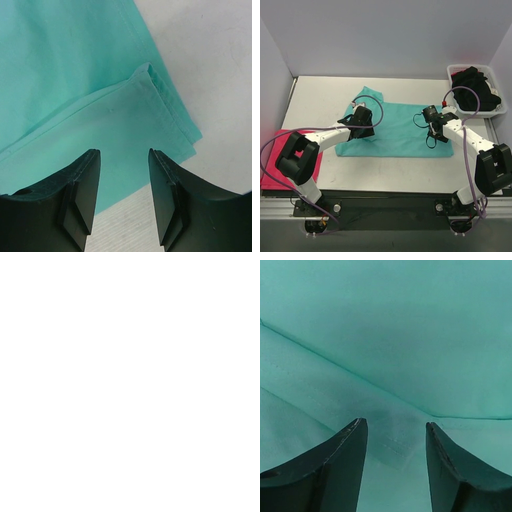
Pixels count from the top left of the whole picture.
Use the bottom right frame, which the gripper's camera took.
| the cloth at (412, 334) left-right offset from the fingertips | right: 1 cm |
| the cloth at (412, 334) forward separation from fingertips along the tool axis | 7 cm |
